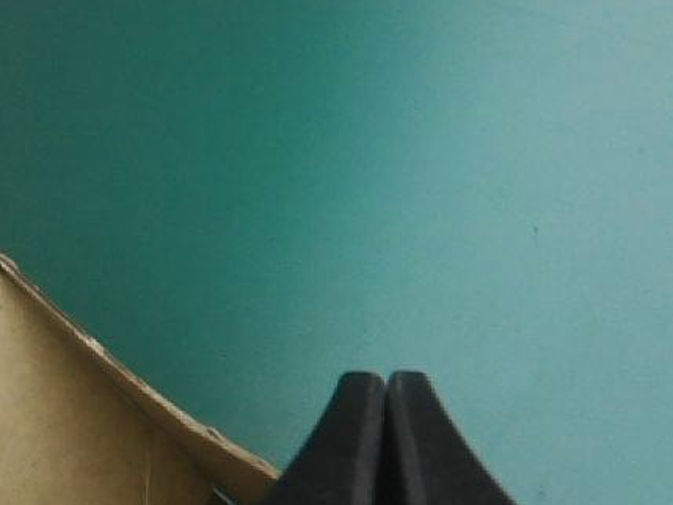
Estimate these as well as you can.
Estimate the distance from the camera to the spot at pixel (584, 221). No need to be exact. around 46 centimeters
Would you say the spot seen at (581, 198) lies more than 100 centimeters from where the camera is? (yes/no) no
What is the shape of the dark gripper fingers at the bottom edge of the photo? Tapered, narrowing towards the tips
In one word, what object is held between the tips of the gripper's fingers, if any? Nothing
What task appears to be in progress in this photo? The gripper appears to be positioned near a brown cardboard object on a green surface, but the exact task is not clear.
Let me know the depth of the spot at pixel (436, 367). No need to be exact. around 42 centimeters
